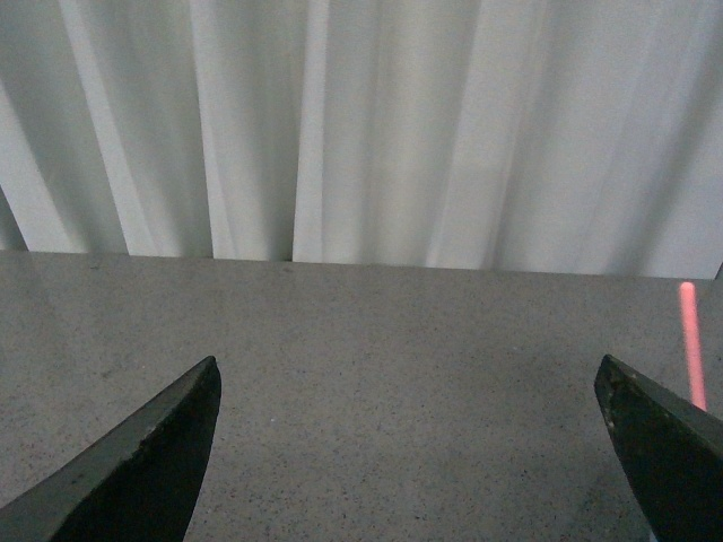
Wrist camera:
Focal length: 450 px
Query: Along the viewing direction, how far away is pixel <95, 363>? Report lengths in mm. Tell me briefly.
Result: Measured from the camera, pixel <95, 363> is 501 millimeters away.
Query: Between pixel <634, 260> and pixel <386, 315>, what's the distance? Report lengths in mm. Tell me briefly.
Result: The distance separating pixel <634, 260> and pixel <386, 315> is roughly 408 millimeters.
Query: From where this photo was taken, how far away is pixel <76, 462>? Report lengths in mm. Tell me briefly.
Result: The image puts pixel <76, 462> at a depth of 67 millimeters.
